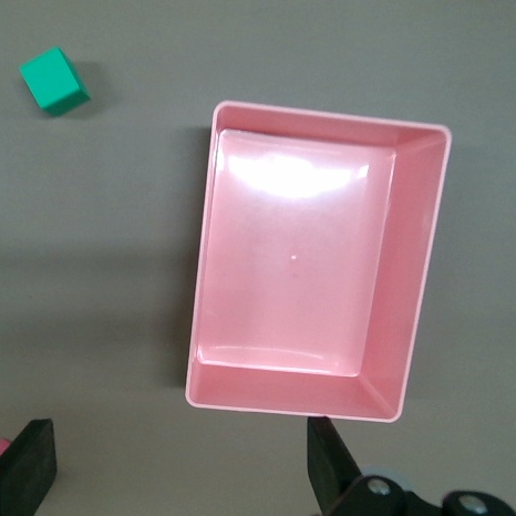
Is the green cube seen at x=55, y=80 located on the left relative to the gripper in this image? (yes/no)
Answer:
yes
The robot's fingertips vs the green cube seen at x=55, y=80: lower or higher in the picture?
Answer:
lower
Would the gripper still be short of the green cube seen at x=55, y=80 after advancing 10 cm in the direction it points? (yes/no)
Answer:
yes
